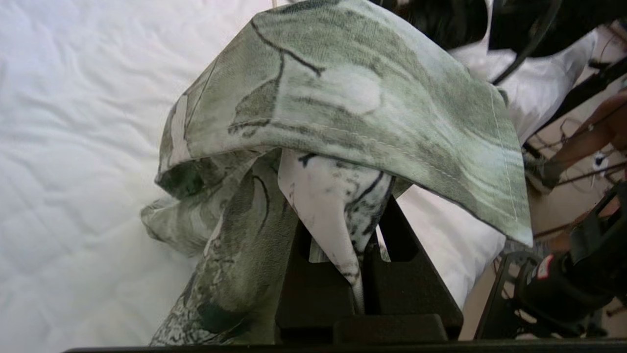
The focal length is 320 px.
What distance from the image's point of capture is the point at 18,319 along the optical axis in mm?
307

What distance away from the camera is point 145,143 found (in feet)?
1.355

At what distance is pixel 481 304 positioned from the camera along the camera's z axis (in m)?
0.517

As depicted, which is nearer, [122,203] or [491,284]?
[122,203]

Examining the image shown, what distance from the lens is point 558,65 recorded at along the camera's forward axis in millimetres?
973

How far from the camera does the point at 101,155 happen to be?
15.35 inches

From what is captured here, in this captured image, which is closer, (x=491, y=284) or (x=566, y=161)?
(x=491, y=284)

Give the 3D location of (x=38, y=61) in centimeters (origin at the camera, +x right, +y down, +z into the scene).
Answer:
(-37.8, -16.4, 43.6)

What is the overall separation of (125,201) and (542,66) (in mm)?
1144

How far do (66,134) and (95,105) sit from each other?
2.37 inches

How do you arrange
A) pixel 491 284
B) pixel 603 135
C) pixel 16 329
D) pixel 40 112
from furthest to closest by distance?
pixel 603 135 > pixel 491 284 > pixel 40 112 > pixel 16 329

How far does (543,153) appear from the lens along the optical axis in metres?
1.584

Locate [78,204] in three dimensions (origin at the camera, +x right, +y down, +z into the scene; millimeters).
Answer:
(-270, 28, 364)

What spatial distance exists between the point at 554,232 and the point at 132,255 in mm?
1673

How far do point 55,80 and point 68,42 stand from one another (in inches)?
2.96

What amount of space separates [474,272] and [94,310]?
1.754 feet

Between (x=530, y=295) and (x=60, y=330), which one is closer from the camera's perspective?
(x=60, y=330)

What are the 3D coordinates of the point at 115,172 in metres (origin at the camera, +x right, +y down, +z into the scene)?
(-0.240, -0.009, 0.386)

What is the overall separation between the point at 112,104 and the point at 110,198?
0.491 feet

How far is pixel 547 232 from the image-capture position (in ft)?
4.746

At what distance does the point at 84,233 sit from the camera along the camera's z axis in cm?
35.5

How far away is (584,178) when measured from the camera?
1729 mm

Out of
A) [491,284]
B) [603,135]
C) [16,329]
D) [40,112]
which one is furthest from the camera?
[603,135]
